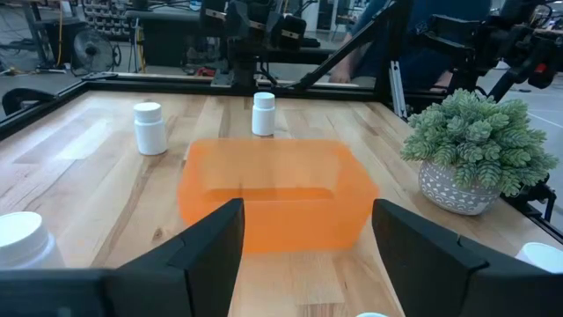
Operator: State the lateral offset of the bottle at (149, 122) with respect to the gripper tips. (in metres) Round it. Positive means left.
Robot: 0.21
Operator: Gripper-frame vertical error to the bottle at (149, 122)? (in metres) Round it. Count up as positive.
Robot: -0.03
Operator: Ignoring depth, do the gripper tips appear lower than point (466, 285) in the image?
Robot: no
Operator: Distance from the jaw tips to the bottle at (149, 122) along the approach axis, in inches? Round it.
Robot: 12
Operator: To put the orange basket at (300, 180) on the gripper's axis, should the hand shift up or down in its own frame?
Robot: down
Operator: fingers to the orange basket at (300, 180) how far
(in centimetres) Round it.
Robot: 27
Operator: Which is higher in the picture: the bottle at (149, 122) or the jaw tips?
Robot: the bottle at (149, 122)
